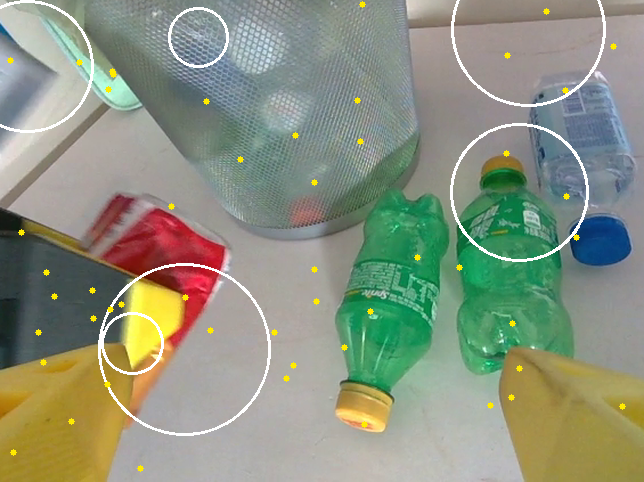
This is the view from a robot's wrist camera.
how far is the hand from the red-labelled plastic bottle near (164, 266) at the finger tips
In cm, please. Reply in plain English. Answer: The straight-line distance between the gripper tips and the red-labelled plastic bottle near (164, 266) is 11.5 cm.
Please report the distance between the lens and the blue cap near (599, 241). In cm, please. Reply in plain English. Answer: By my estimate, the blue cap near (599, 241) is 27.5 cm from the camera.
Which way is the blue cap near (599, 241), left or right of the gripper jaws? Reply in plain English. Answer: To center on the blue cap near (599, 241), the arm must translate right.
